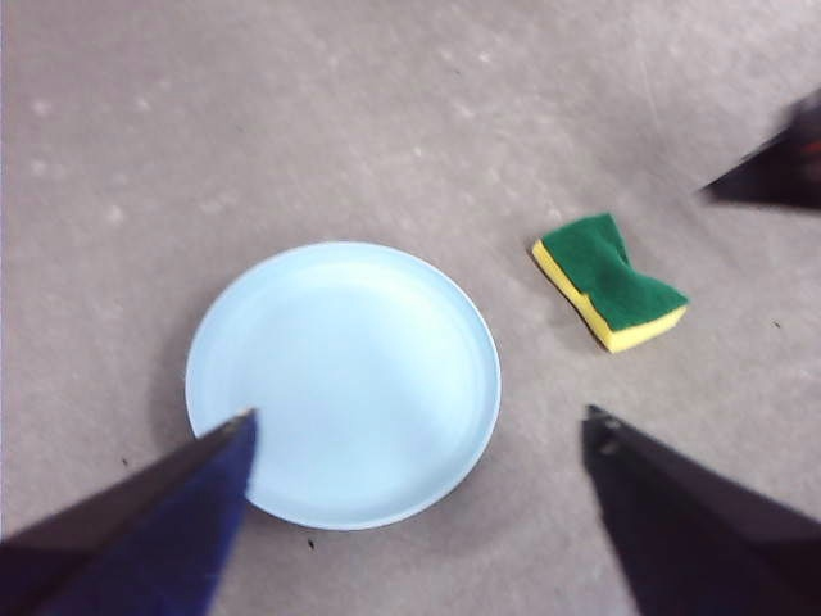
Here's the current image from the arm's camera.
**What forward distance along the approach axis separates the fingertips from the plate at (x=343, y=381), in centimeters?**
23.5 centimeters.

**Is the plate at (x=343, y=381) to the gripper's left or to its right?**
Left.

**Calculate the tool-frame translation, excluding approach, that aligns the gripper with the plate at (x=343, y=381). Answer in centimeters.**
Left by 5.2 centimeters / down by 11.1 centimeters.

